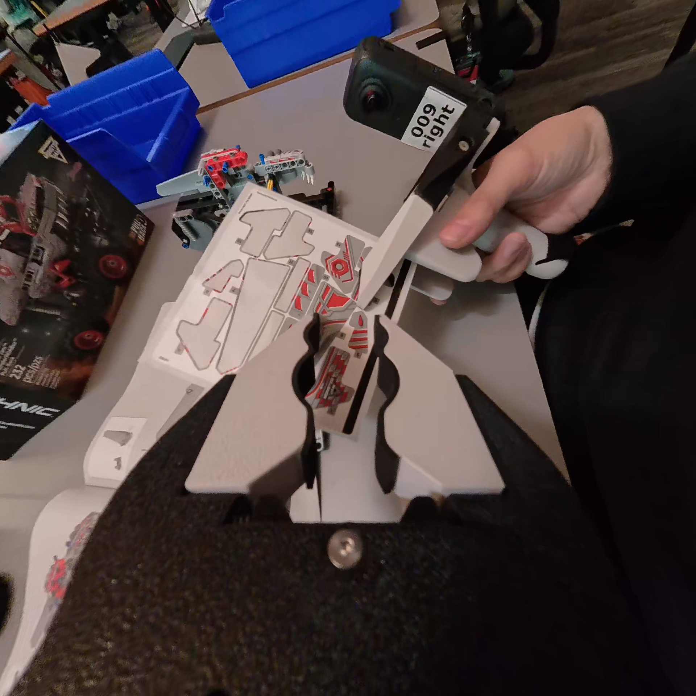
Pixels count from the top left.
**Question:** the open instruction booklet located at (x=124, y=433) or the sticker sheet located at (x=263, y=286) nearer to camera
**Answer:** the sticker sheet

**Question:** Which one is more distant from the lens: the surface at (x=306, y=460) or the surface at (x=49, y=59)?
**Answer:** the surface at (x=49, y=59)

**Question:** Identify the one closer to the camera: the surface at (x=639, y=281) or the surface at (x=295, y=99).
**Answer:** the surface at (x=639, y=281)

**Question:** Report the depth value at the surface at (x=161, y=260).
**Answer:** 15.0 inches

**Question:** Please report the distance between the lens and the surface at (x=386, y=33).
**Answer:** 18.9 inches

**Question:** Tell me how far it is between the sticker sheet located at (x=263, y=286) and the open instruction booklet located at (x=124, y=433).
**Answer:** 8.6 inches

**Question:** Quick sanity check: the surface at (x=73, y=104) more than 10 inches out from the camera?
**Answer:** yes

